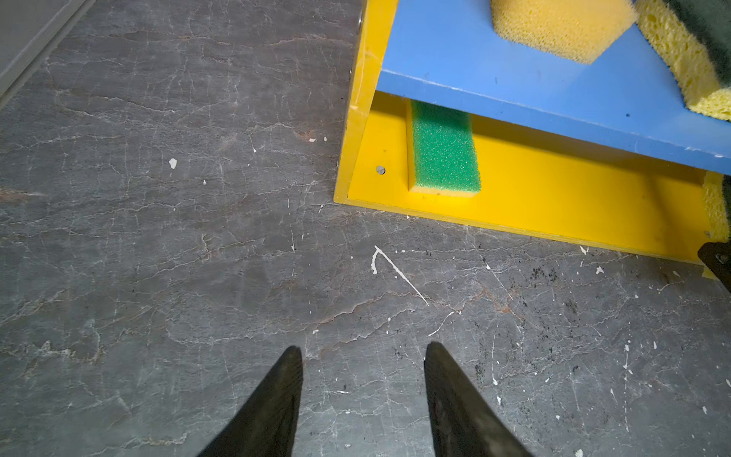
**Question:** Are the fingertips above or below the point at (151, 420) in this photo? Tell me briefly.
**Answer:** The fingertips appear above the point at (151, 420) in the photo.

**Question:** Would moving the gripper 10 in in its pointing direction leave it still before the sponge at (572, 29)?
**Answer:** No

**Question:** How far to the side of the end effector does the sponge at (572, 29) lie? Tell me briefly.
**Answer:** Estimate: 4.7 in right.

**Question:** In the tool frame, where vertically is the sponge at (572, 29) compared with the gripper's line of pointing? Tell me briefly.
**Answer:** Shift 4.4 in up to line up.

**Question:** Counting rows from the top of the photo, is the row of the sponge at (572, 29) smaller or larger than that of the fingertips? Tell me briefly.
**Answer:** The row number is smaller for the sponge at (572, 29).

